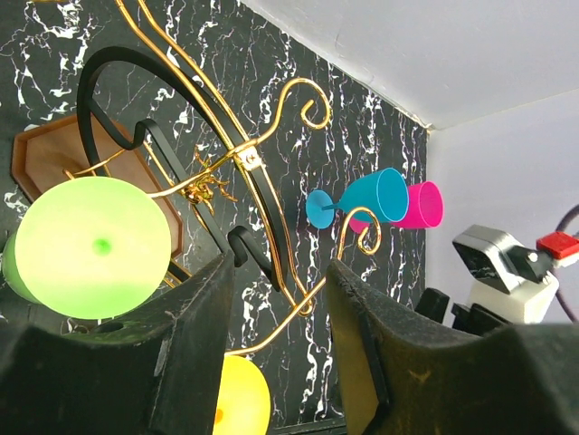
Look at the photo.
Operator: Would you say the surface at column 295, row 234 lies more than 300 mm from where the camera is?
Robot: Yes.
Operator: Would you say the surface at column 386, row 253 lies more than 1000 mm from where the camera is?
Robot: No.
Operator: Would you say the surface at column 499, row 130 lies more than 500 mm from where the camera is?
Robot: Yes.
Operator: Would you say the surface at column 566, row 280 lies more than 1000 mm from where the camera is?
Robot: No.
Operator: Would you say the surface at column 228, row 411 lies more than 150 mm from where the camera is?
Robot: Yes.
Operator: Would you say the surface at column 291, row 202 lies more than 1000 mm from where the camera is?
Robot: No.
